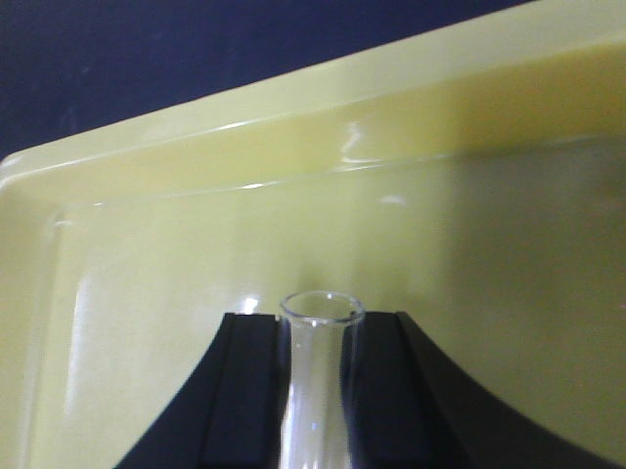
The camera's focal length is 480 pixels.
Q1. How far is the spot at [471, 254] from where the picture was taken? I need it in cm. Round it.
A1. approx. 14 centimetres

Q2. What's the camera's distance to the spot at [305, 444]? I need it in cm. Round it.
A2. approx. 11 centimetres

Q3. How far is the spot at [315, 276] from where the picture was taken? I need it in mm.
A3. approx. 168 millimetres

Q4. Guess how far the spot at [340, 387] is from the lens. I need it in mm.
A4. approx. 100 millimetres

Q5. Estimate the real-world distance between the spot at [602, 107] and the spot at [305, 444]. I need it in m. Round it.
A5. approx. 0.10 metres

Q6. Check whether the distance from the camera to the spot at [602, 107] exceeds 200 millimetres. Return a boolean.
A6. false

